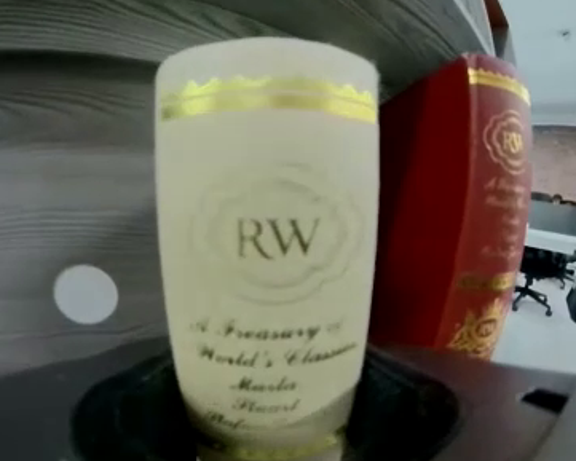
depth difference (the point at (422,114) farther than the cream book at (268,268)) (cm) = 7.1
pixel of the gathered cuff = Not in the image
